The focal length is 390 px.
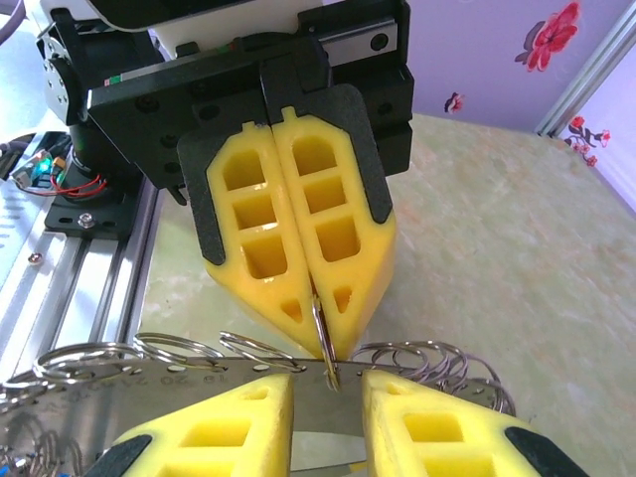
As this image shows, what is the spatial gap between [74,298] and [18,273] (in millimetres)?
49

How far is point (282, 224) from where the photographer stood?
0.10 m

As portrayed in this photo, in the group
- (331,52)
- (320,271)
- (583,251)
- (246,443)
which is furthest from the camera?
(583,251)

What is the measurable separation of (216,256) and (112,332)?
247 mm

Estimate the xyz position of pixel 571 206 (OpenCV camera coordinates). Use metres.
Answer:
(0.390, -0.051, 0.596)

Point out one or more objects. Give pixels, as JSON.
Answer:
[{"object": "flat metal strip", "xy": [149, 393]}]

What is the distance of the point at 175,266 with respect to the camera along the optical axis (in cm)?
34.9

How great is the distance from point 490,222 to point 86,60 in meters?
0.47

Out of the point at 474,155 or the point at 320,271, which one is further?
the point at 474,155

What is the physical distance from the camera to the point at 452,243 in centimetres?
46.5

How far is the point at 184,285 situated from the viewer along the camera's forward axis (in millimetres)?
338

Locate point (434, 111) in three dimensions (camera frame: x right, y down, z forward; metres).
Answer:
(0.229, -0.256, 0.776)

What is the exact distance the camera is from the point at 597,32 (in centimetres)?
68.7

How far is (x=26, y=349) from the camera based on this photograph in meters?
0.27

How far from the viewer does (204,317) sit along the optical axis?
12.73 inches

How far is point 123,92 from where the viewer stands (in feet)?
0.37

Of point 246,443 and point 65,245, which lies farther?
point 65,245
